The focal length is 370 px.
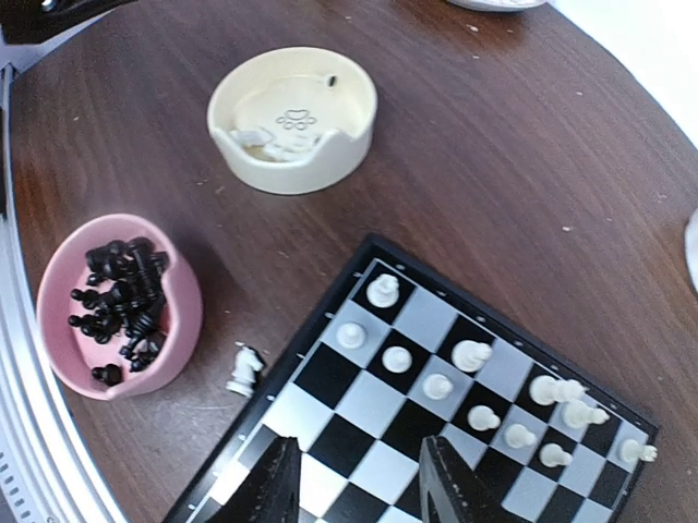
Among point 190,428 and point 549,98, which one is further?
point 549,98

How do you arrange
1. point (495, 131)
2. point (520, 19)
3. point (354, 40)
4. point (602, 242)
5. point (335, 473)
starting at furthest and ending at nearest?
1. point (520, 19)
2. point (354, 40)
3. point (495, 131)
4. point (602, 242)
5. point (335, 473)

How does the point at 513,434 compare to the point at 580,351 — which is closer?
the point at 513,434

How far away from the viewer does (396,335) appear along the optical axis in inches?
8.87

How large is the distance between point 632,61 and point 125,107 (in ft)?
2.045

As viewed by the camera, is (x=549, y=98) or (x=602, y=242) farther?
(x=549, y=98)

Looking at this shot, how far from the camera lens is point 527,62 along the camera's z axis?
1.105ft

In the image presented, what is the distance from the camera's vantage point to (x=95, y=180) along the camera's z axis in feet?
0.903

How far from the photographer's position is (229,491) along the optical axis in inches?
7.47

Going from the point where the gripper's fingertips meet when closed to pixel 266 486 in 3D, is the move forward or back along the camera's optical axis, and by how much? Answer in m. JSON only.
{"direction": "back", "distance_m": 0.025}

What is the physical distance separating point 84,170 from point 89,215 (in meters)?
0.054

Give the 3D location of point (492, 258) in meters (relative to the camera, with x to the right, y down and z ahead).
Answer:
(0.102, 0.000, 0.261)

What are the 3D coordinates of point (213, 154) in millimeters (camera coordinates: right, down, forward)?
(-117, -87, 284)

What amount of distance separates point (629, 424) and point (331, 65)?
0.374 meters

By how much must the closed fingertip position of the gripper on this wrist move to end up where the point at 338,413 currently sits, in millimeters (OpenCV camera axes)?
(-11, 38, 117)

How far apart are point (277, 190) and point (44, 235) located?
0.758ft

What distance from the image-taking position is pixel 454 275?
256mm

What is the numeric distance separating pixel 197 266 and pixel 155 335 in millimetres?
61

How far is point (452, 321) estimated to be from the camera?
9.01 inches

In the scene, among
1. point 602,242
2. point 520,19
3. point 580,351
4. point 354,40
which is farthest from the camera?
point 520,19

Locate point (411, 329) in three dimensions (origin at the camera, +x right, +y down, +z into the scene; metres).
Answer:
(0.036, 0.044, 0.227)

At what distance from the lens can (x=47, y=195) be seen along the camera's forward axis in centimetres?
27.0

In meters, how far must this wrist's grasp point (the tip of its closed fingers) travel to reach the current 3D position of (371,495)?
0.134

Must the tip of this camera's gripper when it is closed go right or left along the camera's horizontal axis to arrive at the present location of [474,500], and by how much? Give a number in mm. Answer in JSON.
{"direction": "right", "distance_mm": 22}

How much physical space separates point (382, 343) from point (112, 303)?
0.188 meters

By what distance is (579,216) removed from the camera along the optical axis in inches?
10.86

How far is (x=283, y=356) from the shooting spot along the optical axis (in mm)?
221
